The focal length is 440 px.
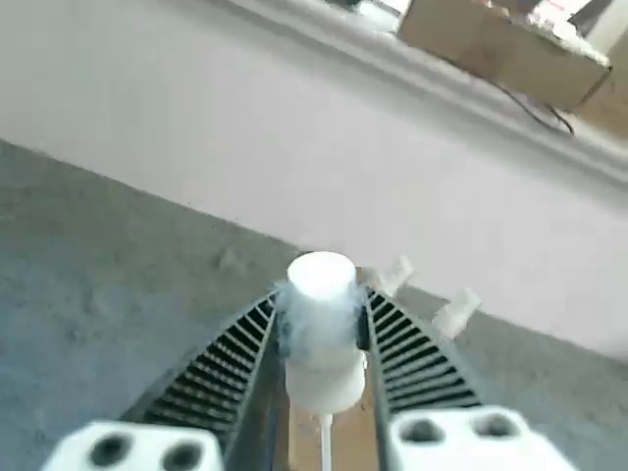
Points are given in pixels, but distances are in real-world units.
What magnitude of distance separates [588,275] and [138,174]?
0.581m

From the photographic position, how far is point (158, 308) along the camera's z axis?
0.406 metres

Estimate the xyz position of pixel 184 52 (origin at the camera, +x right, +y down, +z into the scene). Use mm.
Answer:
(-129, -183, 446)

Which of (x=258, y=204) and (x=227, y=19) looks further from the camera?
(x=258, y=204)

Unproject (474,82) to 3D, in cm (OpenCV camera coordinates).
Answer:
(16.3, -15.5, 45.2)

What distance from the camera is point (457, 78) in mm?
449

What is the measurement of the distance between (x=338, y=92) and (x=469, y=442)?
0.433 meters

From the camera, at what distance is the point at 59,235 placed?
42.7 cm

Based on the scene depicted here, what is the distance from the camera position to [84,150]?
502 mm

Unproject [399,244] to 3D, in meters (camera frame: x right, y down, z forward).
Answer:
(0.109, 0.012, 0.563)

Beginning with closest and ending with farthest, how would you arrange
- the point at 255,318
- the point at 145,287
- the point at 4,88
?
the point at 255,318 < the point at 145,287 < the point at 4,88

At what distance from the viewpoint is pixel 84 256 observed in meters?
0.420

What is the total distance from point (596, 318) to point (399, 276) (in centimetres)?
43.1

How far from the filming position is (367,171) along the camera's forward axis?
512 millimetres

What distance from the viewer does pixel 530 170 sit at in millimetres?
509

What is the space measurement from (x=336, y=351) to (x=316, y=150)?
398mm

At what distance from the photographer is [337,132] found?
0.488 metres

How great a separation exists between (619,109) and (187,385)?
57.5cm

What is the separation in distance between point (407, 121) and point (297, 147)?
0.123 metres

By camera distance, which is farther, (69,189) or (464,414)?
(69,189)

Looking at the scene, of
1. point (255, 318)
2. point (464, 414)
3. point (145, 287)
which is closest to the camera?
point (464, 414)

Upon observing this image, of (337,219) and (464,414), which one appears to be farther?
(337,219)

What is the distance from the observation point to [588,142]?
1.571ft
